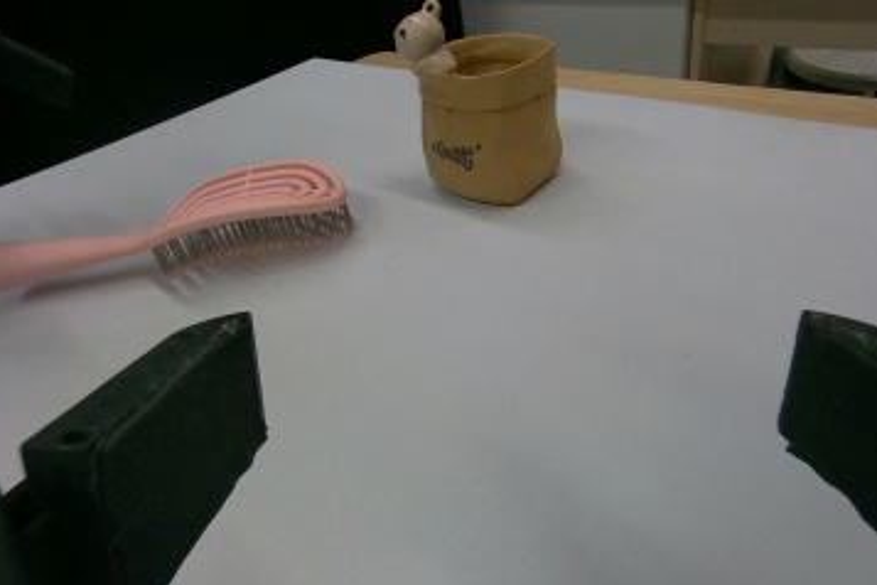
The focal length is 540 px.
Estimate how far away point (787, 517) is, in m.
0.153
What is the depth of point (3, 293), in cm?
33.6
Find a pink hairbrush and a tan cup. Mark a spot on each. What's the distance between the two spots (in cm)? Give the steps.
Pink hairbrush: pixel (264, 207), depth: about 28.9 cm
Tan cup: pixel (492, 141), depth: about 28.7 cm
Difference in the image plane: about 12.9 cm
Depth difference = 28.9 - 28.7 = 0.2 cm
Distance = sqrt(difference in the image plane^2 + depth difference^2) = sqrt(12.9^2 + 0.2^2) = 12.9 cm
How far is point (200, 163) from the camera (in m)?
0.456
